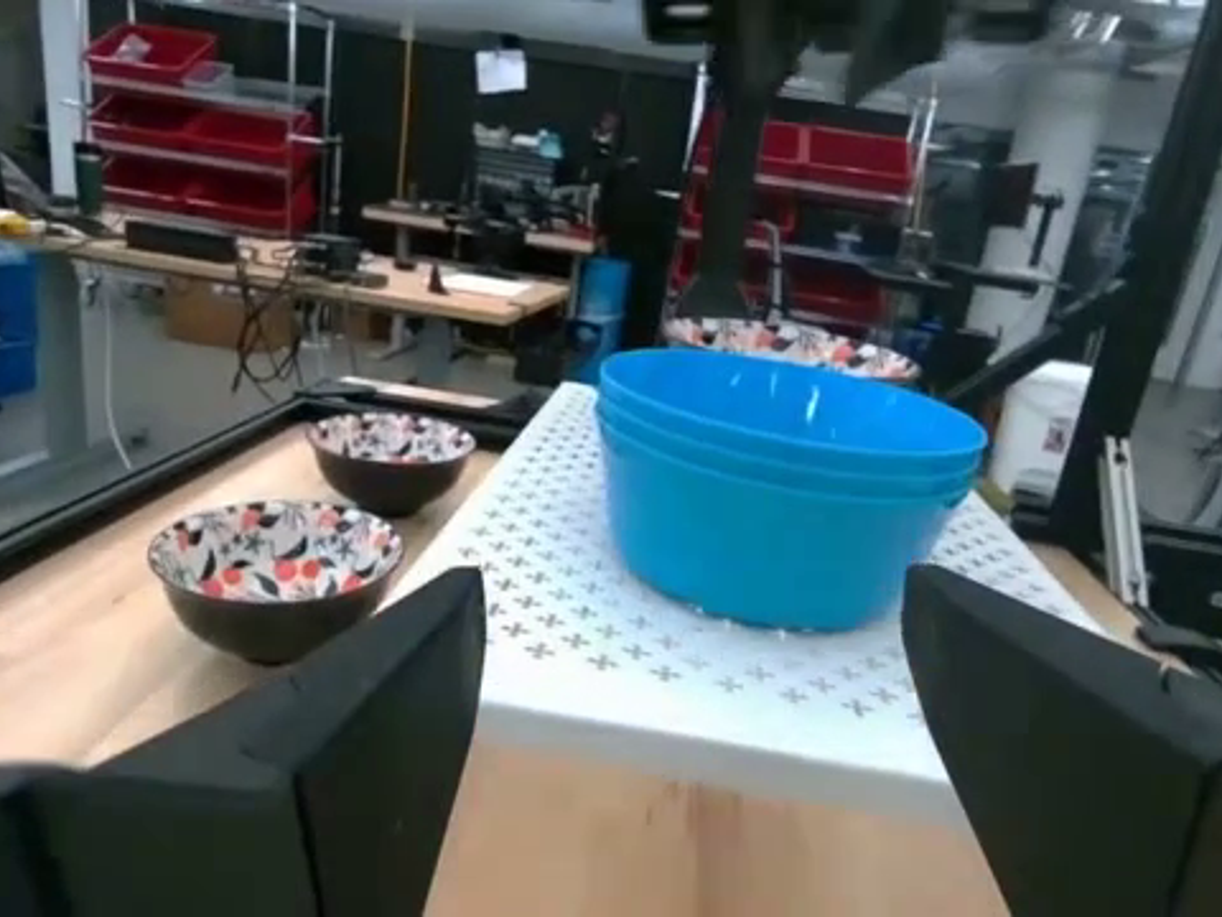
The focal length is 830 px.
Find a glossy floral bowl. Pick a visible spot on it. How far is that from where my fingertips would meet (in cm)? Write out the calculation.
Where the fingertips would meet: pixel (704, 610), depth ≈ 11.0 cm
Glossy floral bowl: pixel (393, 467), depth ≈ 56.4 cm
Forward = object depth − fingertip depth = 56.4 − 11.0 = 45.4 cm
Right of the fingertips ≈ -17.1 cm
Down from the fingertips ≈ -1.8 cm
Total distance = √(forward² + right² + down²) = √(45.4² + (-17.1)² + (-1.8)²) = 48.5 cm
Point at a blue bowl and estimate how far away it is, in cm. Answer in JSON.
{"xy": [787, 559], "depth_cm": 22.1}
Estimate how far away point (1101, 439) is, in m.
0.745
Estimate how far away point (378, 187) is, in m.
4.133
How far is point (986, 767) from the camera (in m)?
0.087
